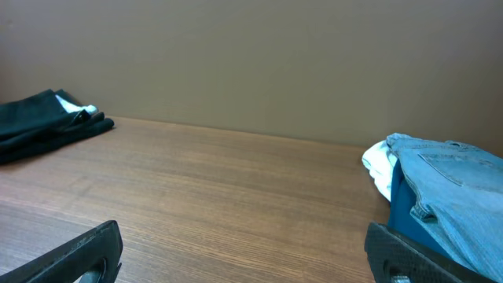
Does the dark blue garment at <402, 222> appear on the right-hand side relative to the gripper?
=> yes
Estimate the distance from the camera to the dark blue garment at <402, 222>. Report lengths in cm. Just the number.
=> 34.5
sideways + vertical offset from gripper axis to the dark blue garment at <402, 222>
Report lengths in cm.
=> right 20.8, down 17.4
